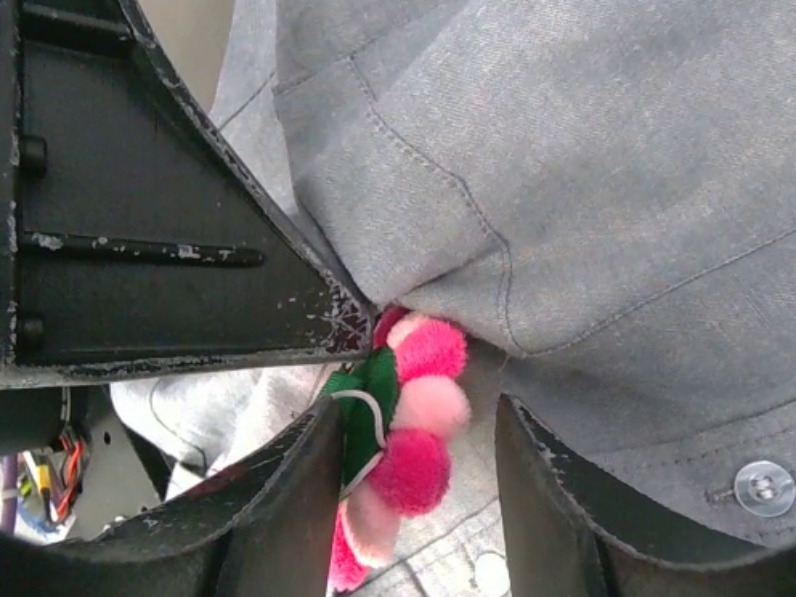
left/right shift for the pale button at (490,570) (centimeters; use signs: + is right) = +1.9
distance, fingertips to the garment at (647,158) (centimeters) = 7.6
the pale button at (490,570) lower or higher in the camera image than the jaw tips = lower
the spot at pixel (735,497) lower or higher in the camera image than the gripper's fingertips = lower
